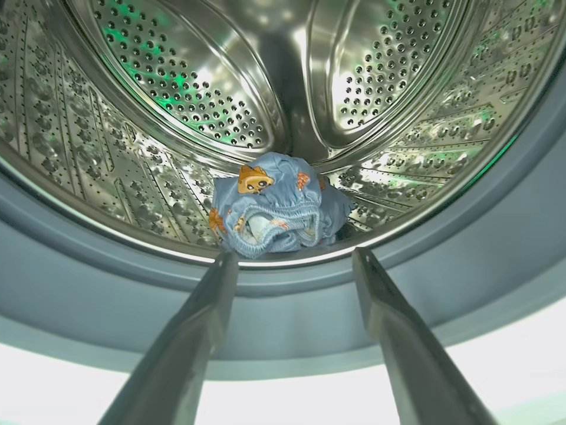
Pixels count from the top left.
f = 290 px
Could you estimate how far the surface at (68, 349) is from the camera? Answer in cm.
15.1 cm.
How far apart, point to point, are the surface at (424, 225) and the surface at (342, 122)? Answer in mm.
299 mm.
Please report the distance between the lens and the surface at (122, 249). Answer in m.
0.208 m.
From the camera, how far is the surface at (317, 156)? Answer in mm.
474 mm.
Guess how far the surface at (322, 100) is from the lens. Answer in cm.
42.6 cm.
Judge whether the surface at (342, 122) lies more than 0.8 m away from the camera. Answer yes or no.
No.
